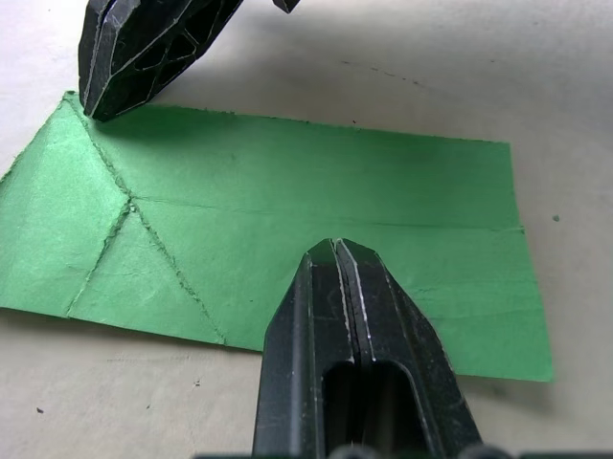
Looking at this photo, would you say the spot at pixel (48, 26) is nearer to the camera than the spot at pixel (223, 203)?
nope
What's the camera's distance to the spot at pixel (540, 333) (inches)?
approx. 3.8 in
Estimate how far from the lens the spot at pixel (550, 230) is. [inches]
approx. 4.6 in
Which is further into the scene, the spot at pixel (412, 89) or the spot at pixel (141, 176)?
the spot at pixel (412, 89)
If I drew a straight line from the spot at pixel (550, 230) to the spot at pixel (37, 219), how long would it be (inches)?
approx. 6.0 in
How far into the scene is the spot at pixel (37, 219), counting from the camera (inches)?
approx. 4.1 in
